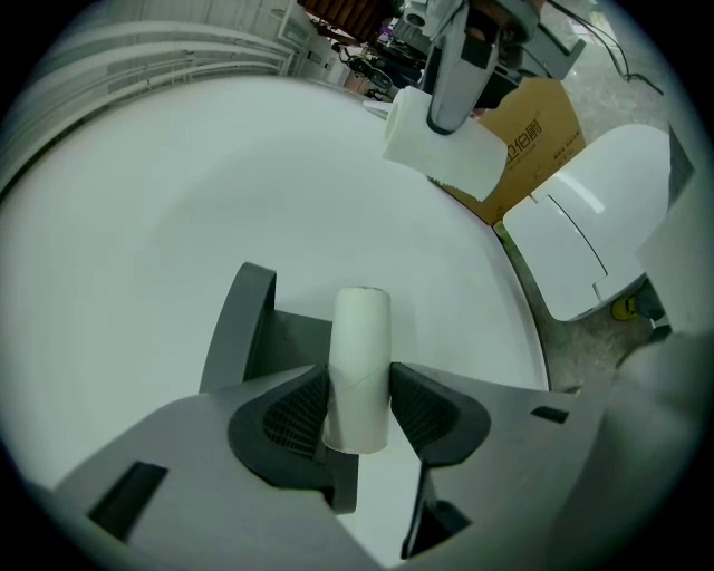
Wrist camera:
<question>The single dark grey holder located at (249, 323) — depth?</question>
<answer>~7.7 cm</answer>
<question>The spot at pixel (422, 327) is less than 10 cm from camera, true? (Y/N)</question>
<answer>N</answer>
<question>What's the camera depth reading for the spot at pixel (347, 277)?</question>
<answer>~23.4 cm</answer>
